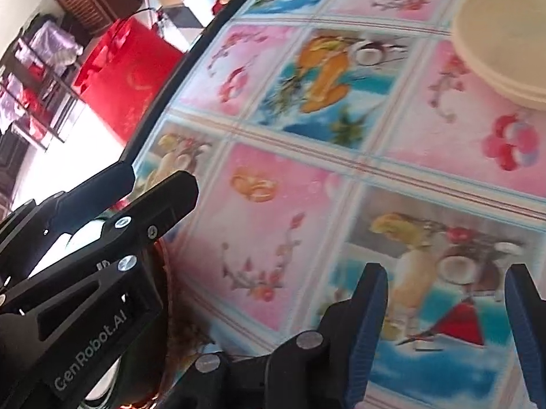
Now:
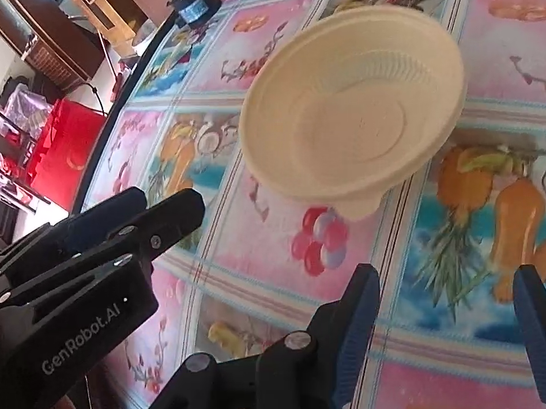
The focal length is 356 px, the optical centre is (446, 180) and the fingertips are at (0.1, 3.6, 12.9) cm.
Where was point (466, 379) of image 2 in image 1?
out of view
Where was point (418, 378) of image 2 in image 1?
out of view
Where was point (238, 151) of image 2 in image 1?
[411, 65]
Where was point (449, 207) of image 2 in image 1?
out of view
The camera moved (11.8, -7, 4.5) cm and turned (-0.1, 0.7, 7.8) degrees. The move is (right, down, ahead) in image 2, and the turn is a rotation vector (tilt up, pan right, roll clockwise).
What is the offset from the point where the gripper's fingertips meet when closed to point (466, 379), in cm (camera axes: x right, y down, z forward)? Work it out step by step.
Same point in image 1: out of view, so can't triangulate
Depth by eye ≈ 16.4 cm
Right of the camera ≈ 1.0 cm
Down from the camera ≈ 10.4 cm
From the fingertips = (right, down, depth) − fingertips = (1.0, 10.4, 16.4) − (0.1, 3.6, 12.9) = (0.9, 6.8, 3.5) cm
Between the fingers? no
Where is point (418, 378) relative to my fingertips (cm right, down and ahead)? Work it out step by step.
Same point in image 1: out of view, so can't triangulate
Depth by eye ≈ 16.7 cm
Right of the camera ≈ -1.5 cm
Down from the camera ≈ 10.5 cm
From the fingertips = (right, down, depth) − fingertips = (-1.5, 10.5, 16.7) − (0.1, 3.6, 12.9) = (-1.6, 6.9, 3.8) cm
Between the fingers? no
